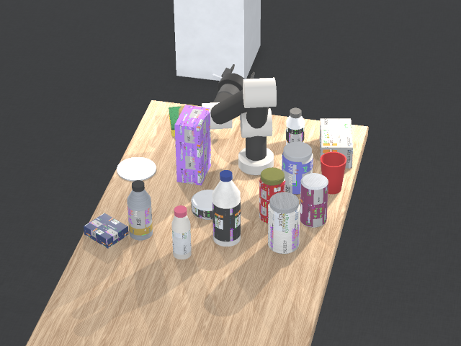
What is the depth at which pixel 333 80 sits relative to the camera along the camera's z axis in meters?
5.224

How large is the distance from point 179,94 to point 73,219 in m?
0.821

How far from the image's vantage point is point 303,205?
10.914ft

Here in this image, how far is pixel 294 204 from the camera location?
10.519 ft

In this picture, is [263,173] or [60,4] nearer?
[263,173]

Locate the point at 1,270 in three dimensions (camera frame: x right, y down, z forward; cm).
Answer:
(-72.0, 30.7, 433.8)

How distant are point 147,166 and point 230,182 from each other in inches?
16.05

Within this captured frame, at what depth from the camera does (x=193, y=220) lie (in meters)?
3.383

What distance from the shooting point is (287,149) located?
11.227 feet

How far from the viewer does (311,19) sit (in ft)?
18.378

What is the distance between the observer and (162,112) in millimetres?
3769

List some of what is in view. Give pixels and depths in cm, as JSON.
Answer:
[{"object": "jar", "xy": [296, 165], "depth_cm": 340.4}, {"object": "can", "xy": [313, 200], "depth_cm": 330.1}]

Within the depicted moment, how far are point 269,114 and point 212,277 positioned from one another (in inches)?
19.06

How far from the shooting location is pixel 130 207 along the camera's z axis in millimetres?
3271

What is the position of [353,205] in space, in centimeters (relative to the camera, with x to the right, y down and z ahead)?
(41.0, 10.7, 459.5)

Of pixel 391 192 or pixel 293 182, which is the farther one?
pixel 391 192

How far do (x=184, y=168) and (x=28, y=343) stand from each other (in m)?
0.675
